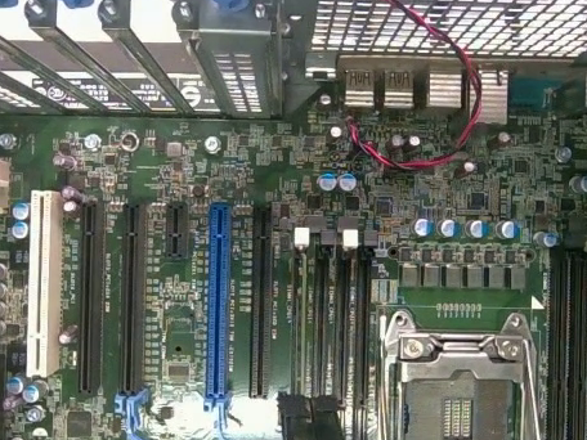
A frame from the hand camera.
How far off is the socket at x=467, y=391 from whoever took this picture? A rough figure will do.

24 cm

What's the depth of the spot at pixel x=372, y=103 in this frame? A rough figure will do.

23 cm

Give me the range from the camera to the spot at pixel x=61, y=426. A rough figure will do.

24 cm

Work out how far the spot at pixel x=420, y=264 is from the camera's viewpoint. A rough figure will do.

25 cm

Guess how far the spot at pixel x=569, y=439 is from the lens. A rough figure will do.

24 cm

